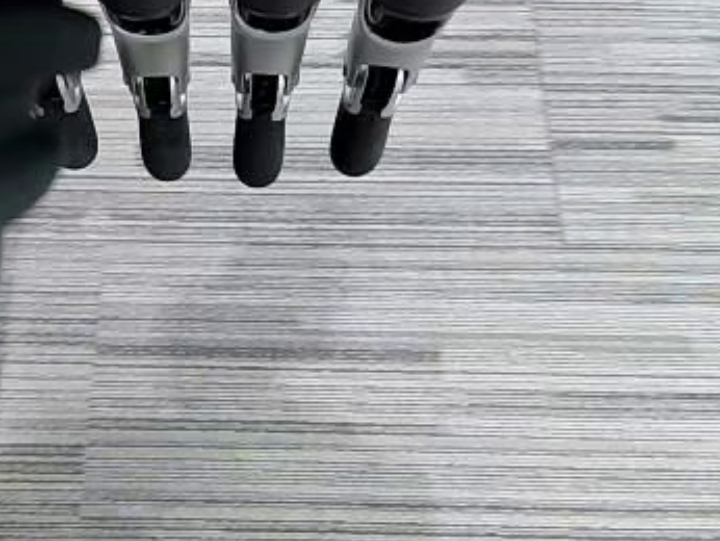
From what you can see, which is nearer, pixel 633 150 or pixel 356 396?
pixel 356 396

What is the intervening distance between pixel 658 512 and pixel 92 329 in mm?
514

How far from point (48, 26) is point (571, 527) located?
2.021 feet

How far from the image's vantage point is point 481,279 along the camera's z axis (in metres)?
0.65

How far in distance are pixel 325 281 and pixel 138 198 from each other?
202 mm

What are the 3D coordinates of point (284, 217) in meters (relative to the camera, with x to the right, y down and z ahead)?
(-0.074, -0.052, 0.641)

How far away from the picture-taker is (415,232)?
2.160 ft

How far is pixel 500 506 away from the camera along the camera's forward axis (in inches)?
23.01

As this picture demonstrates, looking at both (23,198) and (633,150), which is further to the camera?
(633,150)

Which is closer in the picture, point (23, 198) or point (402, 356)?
point (23, 198)

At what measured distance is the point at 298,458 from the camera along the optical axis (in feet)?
1.85

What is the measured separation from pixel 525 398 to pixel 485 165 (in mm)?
232

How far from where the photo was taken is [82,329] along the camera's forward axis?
1.864ft

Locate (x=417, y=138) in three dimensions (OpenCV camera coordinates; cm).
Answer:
(5.4, -13.3, 69.5)

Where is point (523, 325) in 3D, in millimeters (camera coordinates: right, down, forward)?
(145, 51, 644)

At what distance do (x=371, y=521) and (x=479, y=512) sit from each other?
0.09 metres

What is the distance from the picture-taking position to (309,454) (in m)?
0.57

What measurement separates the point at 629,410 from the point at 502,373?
0.11 metres

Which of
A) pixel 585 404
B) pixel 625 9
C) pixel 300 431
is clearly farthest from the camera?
pixel 625 9

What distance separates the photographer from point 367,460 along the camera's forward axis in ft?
1.89

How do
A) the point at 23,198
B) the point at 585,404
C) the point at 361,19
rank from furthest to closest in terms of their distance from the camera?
the point at 585,404, the point at 361,19, the point at 23,198

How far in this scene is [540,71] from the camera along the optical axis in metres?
0.75

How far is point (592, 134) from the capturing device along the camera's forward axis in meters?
0.73
